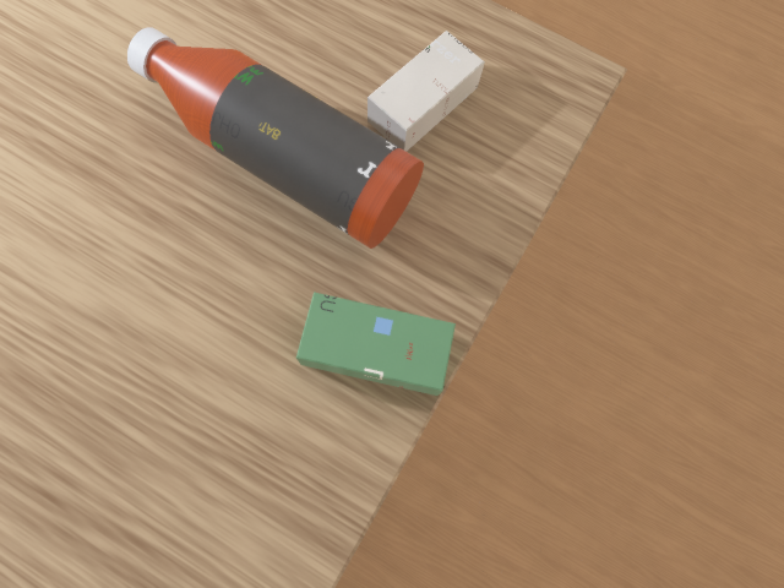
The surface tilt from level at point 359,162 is 4 deg.
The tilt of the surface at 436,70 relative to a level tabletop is 0 deg.
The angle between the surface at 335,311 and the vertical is 90 deg.
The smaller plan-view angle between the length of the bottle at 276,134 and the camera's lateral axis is 33 deg.
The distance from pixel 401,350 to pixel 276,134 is 14.1 centimetres.
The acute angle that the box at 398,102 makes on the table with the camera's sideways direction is 46 deg.
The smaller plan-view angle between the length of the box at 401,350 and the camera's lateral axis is 12 deg.
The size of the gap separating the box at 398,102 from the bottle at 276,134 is 1.7 centimetres.
